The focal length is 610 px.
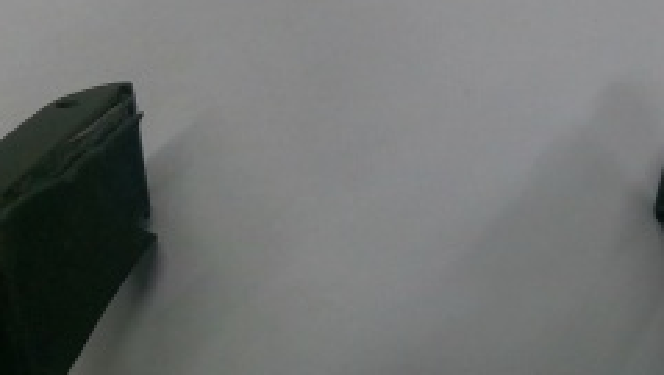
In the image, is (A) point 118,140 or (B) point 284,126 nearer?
(A) point 118,140

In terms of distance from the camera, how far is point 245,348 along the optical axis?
96mm

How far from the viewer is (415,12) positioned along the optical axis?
0.116 meters

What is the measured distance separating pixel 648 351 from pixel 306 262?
5.6 cm

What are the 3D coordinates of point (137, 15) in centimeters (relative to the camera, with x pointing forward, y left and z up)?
(11.7, 3.8, 3.4)

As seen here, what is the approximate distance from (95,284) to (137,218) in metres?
0.013

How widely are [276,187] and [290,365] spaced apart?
29 mm

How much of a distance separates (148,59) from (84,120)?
0.037 metres

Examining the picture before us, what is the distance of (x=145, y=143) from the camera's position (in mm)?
107

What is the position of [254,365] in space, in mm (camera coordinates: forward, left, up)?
(95, 12, -27)

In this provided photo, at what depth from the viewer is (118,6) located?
11.8cm

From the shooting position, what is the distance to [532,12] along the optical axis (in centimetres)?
11.5

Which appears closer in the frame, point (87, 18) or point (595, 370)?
point (595, 370)

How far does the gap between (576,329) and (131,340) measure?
69 millimetres

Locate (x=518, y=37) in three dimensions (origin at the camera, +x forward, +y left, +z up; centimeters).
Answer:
(11.3, -3.6, 2.9)

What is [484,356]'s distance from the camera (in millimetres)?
95

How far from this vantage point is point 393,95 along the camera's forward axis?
110mm

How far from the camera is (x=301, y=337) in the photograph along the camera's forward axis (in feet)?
0.316

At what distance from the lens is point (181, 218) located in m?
0.102
